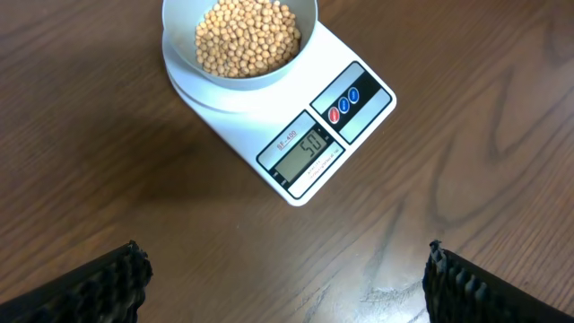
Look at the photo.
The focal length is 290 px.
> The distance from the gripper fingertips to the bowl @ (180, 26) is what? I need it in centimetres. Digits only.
21.7
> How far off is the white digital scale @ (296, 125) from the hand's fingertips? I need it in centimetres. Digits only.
19.0
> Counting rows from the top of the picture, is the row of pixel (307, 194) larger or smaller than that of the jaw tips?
smaller
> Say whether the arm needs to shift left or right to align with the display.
right
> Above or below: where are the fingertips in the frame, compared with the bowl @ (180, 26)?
below
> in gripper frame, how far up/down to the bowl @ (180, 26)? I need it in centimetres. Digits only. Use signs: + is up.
6.7
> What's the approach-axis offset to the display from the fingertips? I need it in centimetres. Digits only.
17.6
